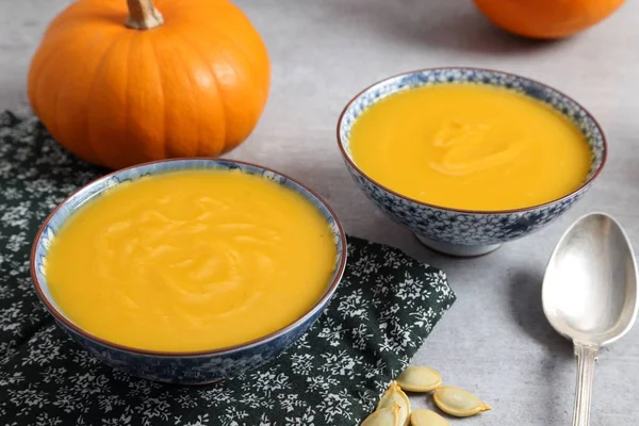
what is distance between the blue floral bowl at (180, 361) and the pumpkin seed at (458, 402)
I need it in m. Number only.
0.135

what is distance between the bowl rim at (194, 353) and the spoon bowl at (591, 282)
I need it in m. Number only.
0.222

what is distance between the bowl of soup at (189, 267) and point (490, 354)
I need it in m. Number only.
0.154

